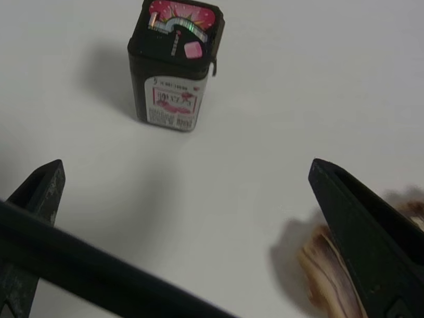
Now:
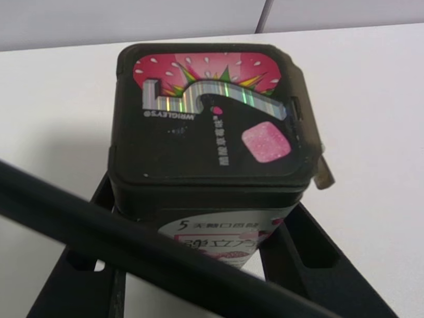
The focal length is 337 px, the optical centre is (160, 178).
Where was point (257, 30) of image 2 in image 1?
out of view
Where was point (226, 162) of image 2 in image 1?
[173, 54]
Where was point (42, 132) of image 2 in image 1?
[78, 46]
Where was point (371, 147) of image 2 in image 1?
[297, 50]
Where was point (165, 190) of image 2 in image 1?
[146, 68]
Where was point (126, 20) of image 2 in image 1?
out of view
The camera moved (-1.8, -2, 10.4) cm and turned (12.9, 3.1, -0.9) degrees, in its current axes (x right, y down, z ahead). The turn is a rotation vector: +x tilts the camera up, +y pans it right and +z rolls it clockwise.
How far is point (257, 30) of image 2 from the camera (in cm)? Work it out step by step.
Match in image 1: out of view, so can't triangulate
Depth ~ 21.8 cm
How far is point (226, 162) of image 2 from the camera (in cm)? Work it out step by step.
Match in image 1: (173, 54)
Lens distortion: small
Without the rotation = (173, 54) rotated by (-12.9, -3.1, 0.9) degrees = (156, 135)
Parallax in x = 156 - 226 = -70 px
Pixels from centre = 156 - 160 = -4 px
Depth = (focal length * move right - pixels from centre * move ahead) / parallax = (337 * (-1.8) - (-4) * 10.4) / (-70) = (-606.6 - (-41.6)) / (-70) = -565 / (-70) = 8.1 cm
